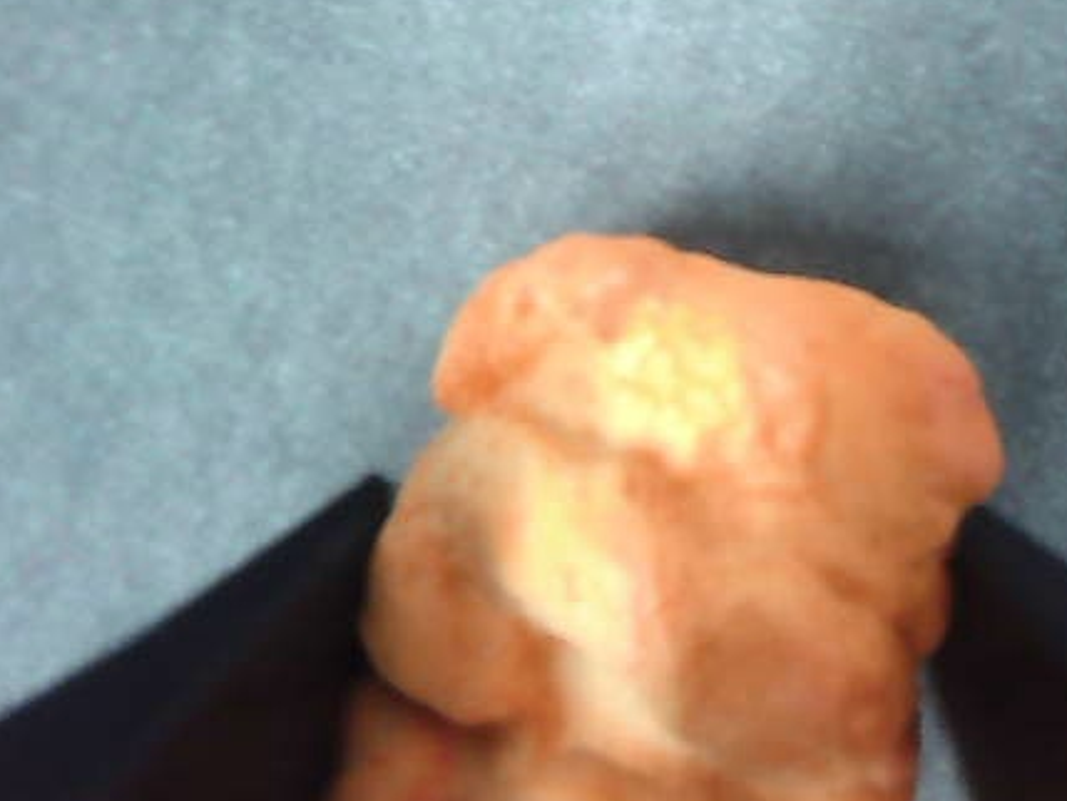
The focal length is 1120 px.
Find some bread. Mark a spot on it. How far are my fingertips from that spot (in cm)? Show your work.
Where the fingertips would meet: pixel (655, 509), depth ≈ 12.3 cm
Bread: pixel (657, 610), depth ≈ 9.3 cm
Ahead = object depth − fingertip depth = 9.3 − 12.3 = -3.0 cm
Right of the fingertips ≈ 0.0 cm
Down from the fingertips ≈ 0.1 cm
Total distance = √(ahead² + right² + down²) = √((-3.0)² + 0.0² + 0.1²) = 3.0 cm
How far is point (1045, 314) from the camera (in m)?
0.134
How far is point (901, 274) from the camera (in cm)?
13.7
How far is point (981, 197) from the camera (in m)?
0.137
